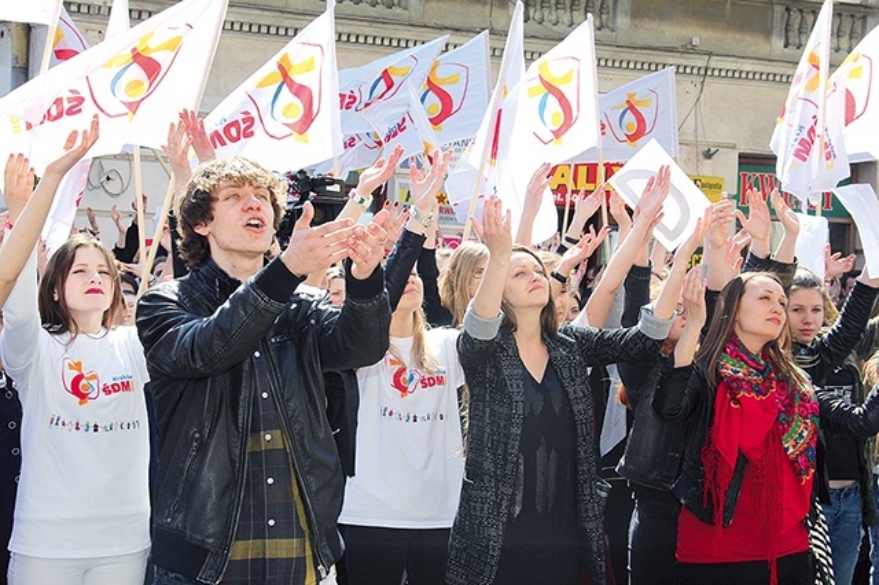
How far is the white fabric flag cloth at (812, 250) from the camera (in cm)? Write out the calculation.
Edges: (825, 217), (822, 280)
Real size ≈ 36.1 cm
Size in pixels = √((825 − 822)² + (280 − 217)²) = 63 px
Focal length ≈ 1200 px
Distance from the camera = focal length × real size / size in pixels = 1200 × 36.1 / 63 = 687.6 cm
